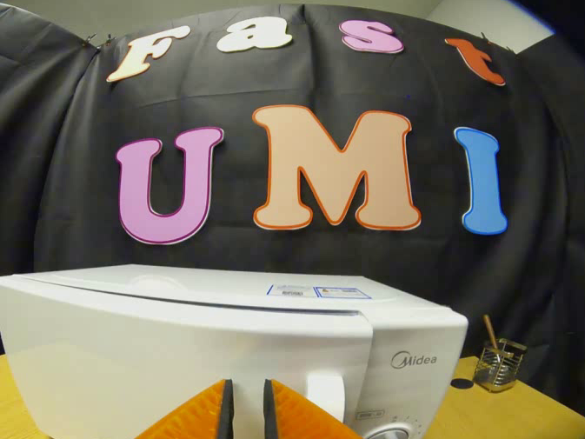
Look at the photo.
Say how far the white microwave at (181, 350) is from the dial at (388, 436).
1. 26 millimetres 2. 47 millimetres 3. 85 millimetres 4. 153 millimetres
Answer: 4. 153 millimetres
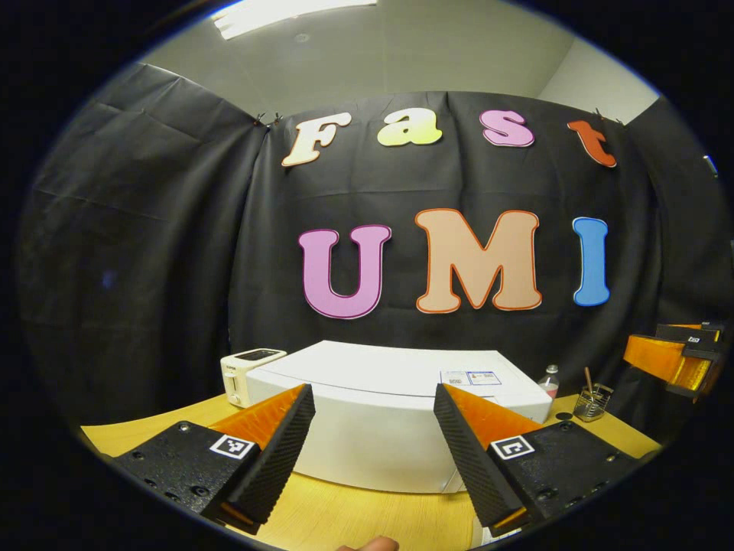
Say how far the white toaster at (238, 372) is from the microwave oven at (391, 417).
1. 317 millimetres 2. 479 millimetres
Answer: 2. 479 millimetres
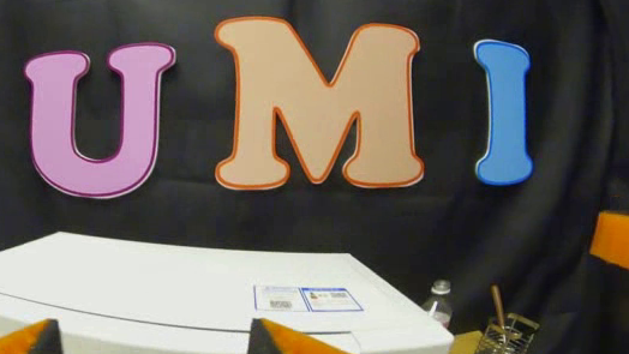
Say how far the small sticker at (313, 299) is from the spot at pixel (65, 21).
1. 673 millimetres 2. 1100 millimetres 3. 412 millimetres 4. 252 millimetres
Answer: 1. 673 millimetres
